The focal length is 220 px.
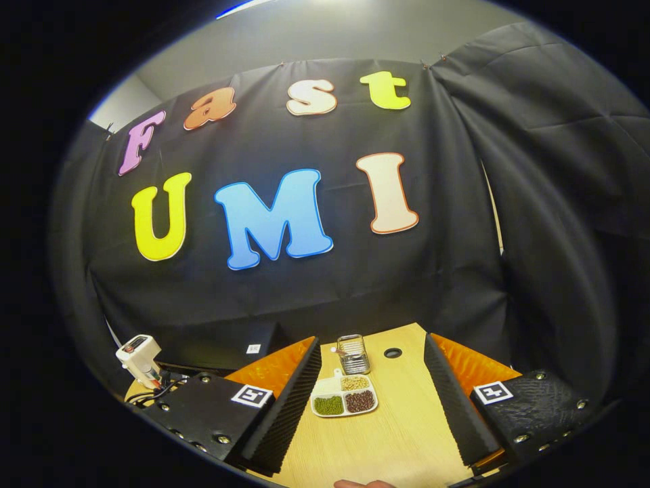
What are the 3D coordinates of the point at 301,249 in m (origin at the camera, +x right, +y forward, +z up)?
(-0.073, 0.667, -0.018)

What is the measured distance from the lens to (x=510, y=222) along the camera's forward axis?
1.806 feet

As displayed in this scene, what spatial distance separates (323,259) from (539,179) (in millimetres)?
792

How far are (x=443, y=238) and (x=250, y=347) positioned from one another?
2.357ft

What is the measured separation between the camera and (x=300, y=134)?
0.646 metres

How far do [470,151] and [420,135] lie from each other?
0.215 metres

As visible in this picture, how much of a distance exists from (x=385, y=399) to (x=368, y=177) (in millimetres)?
723

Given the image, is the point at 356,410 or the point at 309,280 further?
the point at 309,280

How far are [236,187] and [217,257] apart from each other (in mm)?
258

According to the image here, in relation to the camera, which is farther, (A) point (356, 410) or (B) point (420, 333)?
(B) point (420, 333)

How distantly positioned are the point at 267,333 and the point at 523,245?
864mm

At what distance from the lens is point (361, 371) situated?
46.8cm

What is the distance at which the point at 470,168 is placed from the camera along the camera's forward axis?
24.95 inches

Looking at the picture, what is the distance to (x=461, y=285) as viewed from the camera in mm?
671

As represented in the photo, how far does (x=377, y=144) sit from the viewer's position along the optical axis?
664mm

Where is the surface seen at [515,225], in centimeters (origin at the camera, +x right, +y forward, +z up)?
(65.5, 53.1, 8.2)

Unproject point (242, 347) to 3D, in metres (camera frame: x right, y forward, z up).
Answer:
(-0.202, 0.417, -0.260)

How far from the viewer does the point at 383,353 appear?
54.9cm

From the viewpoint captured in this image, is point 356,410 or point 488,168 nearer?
point 356,410

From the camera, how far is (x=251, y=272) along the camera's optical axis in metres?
0.660

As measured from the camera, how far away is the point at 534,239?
0.457 m
